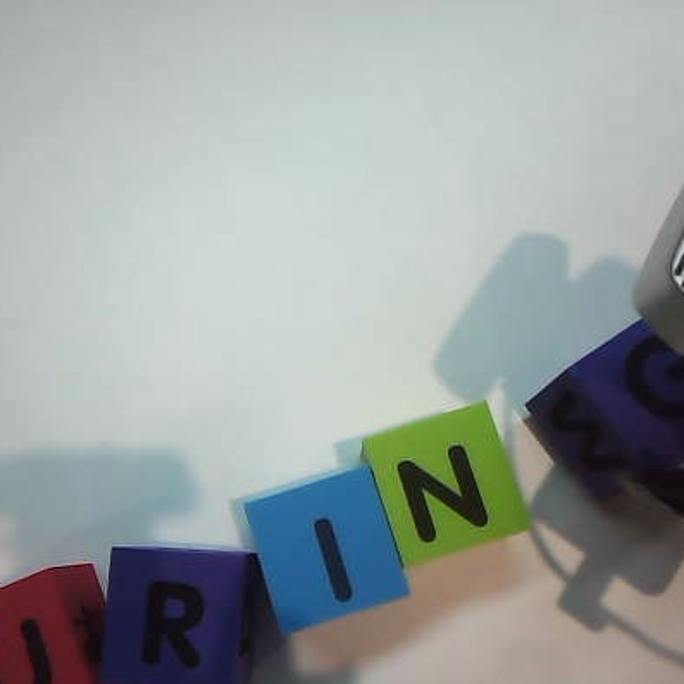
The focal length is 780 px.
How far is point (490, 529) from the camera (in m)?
0.285
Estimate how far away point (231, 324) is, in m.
0.357
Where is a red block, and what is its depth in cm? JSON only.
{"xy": [23, 638], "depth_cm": 26.7}
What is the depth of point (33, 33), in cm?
39.0
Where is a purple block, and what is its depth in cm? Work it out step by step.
Position in the image: (180, 610)
Edge pixels: (107, 612), (248, 623)
Size in pixels = √((248 - 107)² + (623 - 612)²) = 141 px
Real size ≈ 5.3 cm
Depth = focal length × real size / size in pixels = 780 × 5.3 / 141 = 29.3 cm
